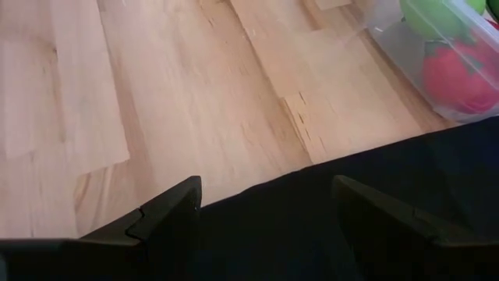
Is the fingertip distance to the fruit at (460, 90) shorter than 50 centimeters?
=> Yes.
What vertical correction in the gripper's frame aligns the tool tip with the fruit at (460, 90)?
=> Up by 2.5 centimeters.
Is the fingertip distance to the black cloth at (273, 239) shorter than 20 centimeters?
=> Yes.
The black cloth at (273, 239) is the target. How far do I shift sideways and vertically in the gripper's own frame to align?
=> Right by 0.7 centimeters and down by 6.9 centimeters.
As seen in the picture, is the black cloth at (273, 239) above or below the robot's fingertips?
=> Below.
